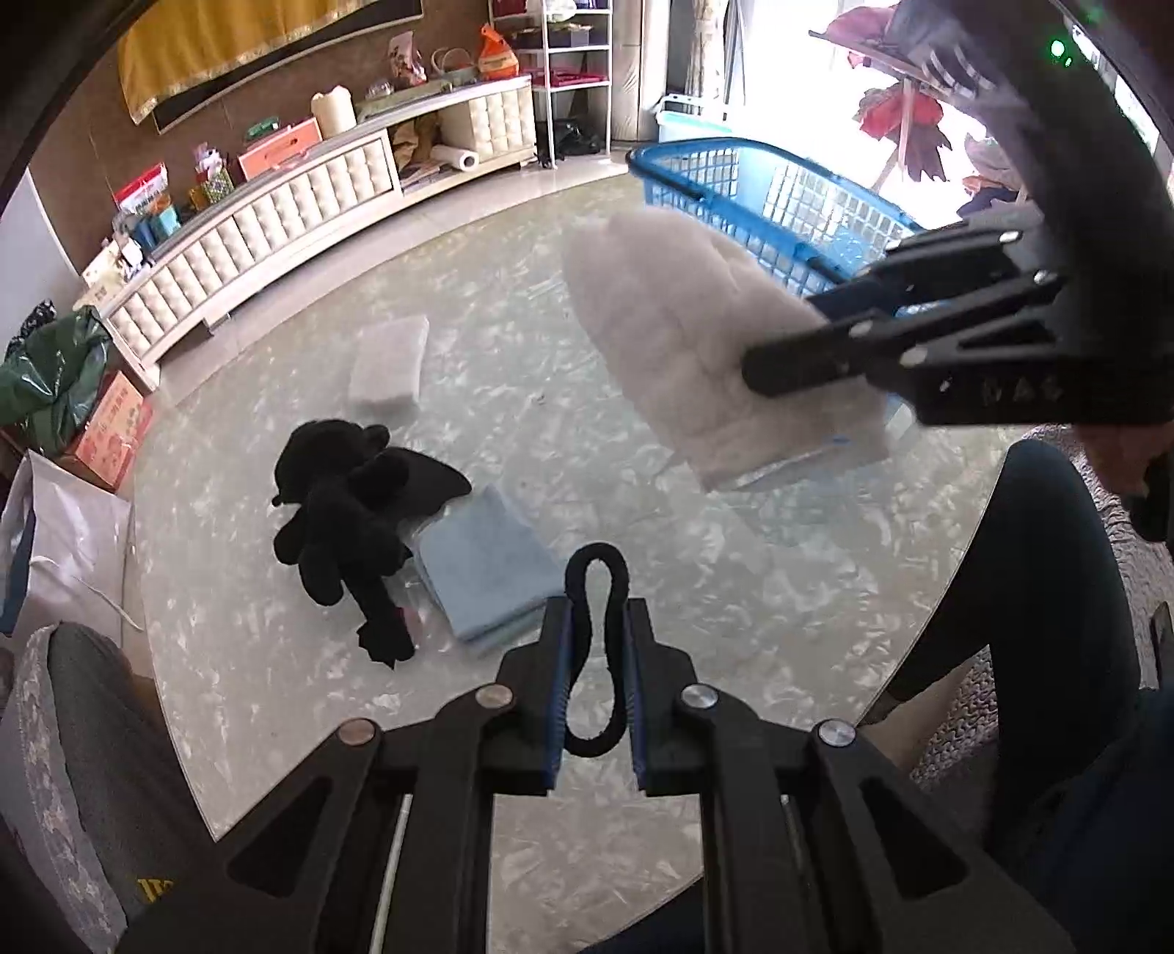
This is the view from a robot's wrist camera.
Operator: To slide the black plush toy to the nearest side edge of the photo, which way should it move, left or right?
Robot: left
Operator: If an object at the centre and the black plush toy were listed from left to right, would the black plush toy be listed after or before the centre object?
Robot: before
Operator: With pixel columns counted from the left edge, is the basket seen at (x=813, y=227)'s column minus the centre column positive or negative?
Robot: positive
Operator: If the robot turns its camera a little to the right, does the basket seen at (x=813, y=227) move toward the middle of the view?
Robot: yes
